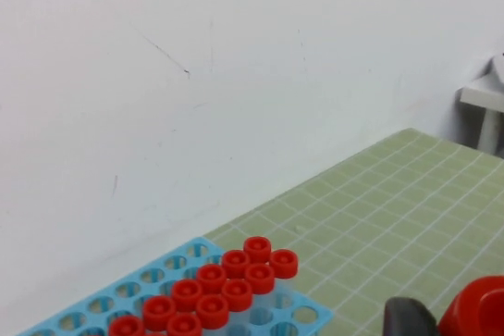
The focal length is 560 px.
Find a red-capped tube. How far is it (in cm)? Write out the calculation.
Position in the image: (186, 292)
Opposite edges: (171, 295), (202, 295)
Size in the image = 202 - 171 = 31 px
Real size ≈ 2.6 cm
Distance from the camera = focal length * real size / size in the image = 560 * 2.6 / 31 = 47.0 cm
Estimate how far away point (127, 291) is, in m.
0.592
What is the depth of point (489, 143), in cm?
126.5
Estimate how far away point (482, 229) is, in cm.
78.1
